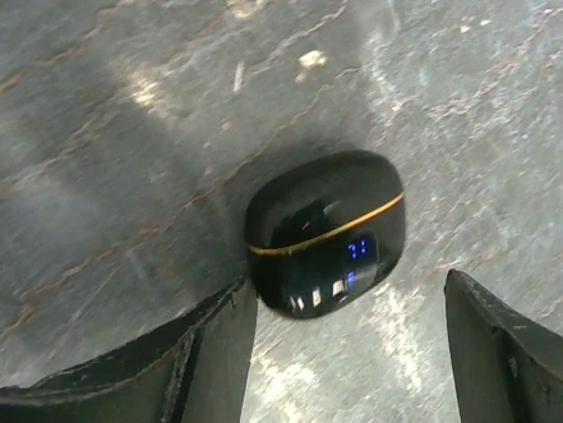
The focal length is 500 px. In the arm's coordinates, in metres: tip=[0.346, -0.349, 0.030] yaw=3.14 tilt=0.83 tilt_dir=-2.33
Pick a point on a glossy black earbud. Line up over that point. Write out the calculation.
Glossy black earbud: pixel (324, 233)
Spot straight below the gripper: (350, 284)
Offset right in the image ≈ -0.010 m
Offset up in the image ≈ 0.019 m
Image right, in the arm's axes = (cos(yaw), sin(yaw)) = (cos(3.14), sin(3.14)) = (-1.000, 0.002)
Image up, in the arm's axes = (-sin(yaw), cos(yaw)) = (-0.002, -1.000)
Move = offset right · image right + offset up · image up = -0.010 · (-1.000, 0.002) + 0.019 · (-0.002, -1.000) = (0.010, -0.019) m
New position = tip + move = (0.346, -0.349) + (0.010, -0.019) = (0.356, -0.368) m
Length of the move = √(0.010² + (-0.019)²) = 0.021 m
Already lined up (within 0.02 m)? 0.021 ≥ 0.02, so no
